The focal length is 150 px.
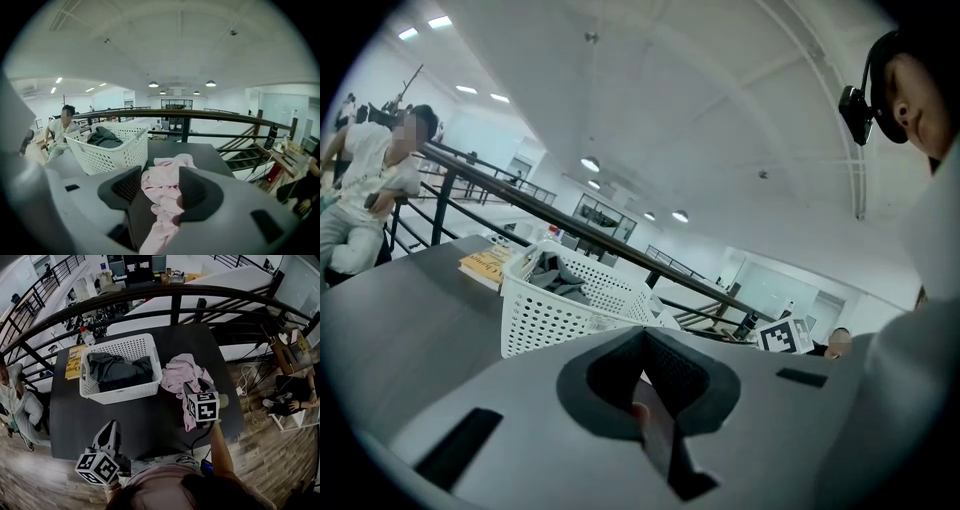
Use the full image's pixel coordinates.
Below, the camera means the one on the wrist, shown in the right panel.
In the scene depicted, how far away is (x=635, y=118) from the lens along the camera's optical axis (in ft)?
9.093

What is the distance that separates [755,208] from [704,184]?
60.24 inches

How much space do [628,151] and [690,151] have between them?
1.858 metres

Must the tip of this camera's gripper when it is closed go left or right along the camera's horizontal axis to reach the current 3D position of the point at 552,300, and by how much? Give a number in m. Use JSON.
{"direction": "left", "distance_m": 0.139}

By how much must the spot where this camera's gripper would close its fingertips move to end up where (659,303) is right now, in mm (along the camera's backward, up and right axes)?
(-292, -87, 39)

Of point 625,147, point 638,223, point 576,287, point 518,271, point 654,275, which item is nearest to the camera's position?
point 518,271

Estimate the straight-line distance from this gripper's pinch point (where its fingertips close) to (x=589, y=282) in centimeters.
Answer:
38.6

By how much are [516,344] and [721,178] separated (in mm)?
4392

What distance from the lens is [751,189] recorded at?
3025 millimetres

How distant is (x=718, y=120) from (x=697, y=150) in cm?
94.5

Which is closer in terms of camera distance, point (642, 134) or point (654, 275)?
point (654, 275)

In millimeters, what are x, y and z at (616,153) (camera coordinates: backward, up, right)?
(-4203, 3146, -817)

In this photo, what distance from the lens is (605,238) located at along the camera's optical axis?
2.596 feet

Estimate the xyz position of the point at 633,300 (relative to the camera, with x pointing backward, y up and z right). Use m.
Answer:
(-0.506, -0.161, -0.031)

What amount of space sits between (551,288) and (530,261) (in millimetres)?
77

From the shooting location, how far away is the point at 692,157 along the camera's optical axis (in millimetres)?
3289

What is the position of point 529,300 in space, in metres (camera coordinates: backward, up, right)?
(-0.189, -0.070, -0.168)

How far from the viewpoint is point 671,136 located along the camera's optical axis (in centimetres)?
294.5

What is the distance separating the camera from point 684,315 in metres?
3.007

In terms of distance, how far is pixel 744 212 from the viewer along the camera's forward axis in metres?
3.630

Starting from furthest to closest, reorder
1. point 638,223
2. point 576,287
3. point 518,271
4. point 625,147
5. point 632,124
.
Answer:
point 638,223 > point 625,147 > point 632,124 > point 576,287 > point 518,271

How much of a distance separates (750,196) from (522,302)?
4457 mm

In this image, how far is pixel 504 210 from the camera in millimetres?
3119

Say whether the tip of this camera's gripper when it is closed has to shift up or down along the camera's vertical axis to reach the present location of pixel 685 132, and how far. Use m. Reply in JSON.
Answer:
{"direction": "up", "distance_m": 2.707}

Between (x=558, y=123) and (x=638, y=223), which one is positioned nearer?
(x=558, y=123)

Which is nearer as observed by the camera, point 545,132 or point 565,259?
point 565,259

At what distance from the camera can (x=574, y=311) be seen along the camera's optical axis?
0.697 ft
